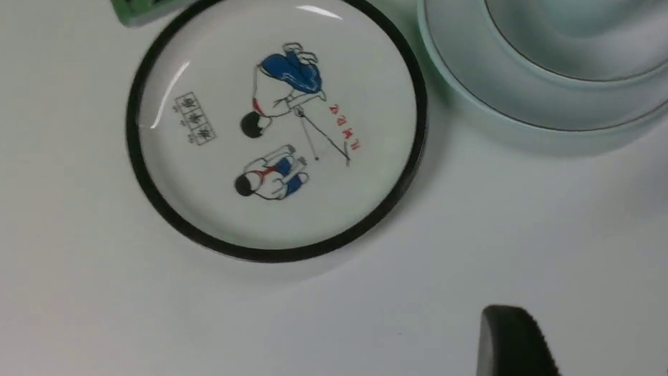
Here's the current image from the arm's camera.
Q: Estimate the camera's range to pixel (x=516, y=233).
A: I'd say 0.388 meters.
Q: How far would I have to move to get from pixel (x=124, y=68) to pixel (x=623, y=36) in a straight line?
A: 0.324 meters
Q: how far away is pixel (x=159, y=124) from the camera in this shot
A: I'd estimate 0.420 meters.
Q: Any idea how far pixel (x=272, y=191) is from pixel (x=516, y=233)?
A: Straight line: 0.151 meters.
Q: How far apart are pixel (x=89, y=235) and pixel (x=159, y=124) in real space, point to point?
A: approx 0.083 meters
Q: How far away does pixel (x=89, y=235) sit from the point where this was shot?
A: Roughly 0.416 meters from the viewpoint.
Q: For this image, determine the depth of pixel (x=623, y=36).
A: The depth is 0.392 meters.
Q: Need depth of pixel (x=86, y=344) from the camera.
A: Approximately 0.396 meters.
